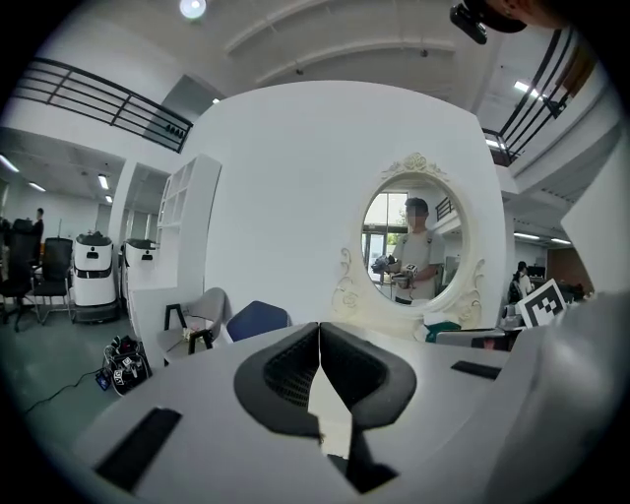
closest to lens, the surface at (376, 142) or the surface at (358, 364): The surface at (358, 364)
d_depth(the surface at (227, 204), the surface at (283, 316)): 30 centimetres
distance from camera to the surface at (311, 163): 76 centimetres
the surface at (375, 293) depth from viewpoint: 58 centimetres
